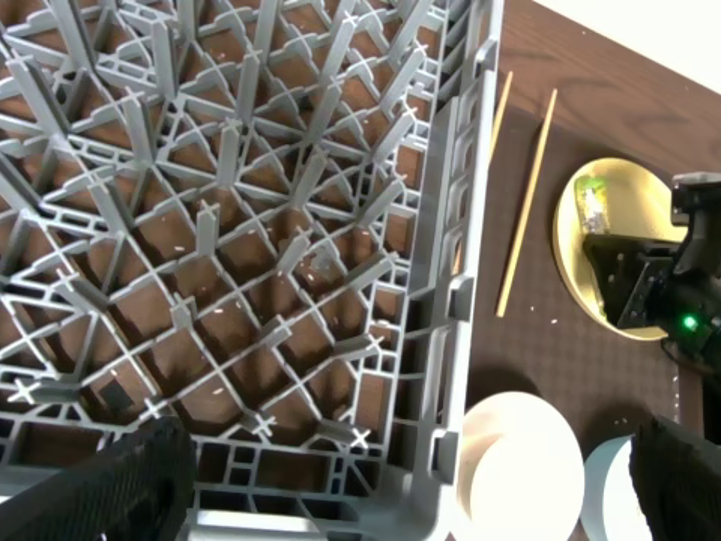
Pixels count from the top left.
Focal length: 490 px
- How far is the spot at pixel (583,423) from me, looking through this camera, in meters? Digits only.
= 0.415
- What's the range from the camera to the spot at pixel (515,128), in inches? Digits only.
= 18.3
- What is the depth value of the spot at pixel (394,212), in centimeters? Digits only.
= 39.7
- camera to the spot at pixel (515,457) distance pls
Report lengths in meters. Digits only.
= 0.307
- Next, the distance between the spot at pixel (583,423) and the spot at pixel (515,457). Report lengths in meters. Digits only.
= 0.146
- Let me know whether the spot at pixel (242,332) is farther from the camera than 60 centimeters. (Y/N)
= N.
